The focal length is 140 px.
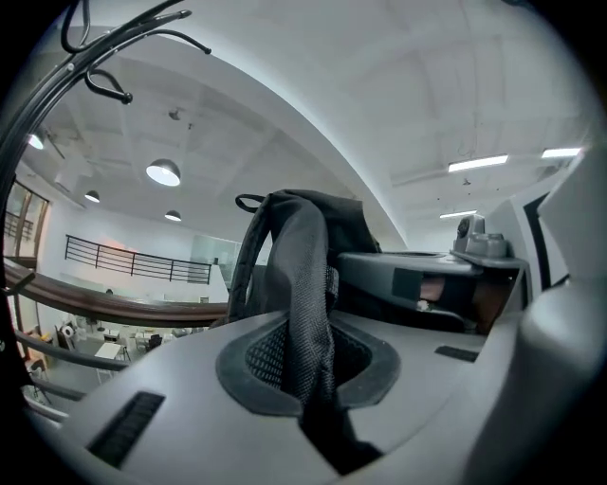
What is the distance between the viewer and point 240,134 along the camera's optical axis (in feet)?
7.362

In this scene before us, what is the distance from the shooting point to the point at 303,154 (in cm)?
284.5

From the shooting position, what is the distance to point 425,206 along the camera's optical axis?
140.80 inches

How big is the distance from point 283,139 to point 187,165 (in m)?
2.376

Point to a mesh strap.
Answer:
[308, 285]

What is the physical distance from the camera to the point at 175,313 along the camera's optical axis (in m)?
0.320

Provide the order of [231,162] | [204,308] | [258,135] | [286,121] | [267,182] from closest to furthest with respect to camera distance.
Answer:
[204,308] < [286,121] < [258,135] < [231,162] < [267,182]

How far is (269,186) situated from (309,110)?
11.073 ft

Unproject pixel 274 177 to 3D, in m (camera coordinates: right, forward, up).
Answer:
(-0.744, 3.649, 1.706)

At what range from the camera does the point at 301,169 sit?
329.6cm

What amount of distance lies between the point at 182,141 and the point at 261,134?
1.646m

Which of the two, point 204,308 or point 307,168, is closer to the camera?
point 204,308

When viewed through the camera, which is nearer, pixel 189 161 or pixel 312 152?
pixel 312 152

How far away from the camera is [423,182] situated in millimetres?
2754

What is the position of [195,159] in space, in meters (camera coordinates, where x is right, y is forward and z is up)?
(-2.428, 2.569, 1.857)

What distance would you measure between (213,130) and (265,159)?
4.144ft

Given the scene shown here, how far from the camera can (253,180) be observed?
371.9 centimetres

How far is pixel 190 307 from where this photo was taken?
0.369m
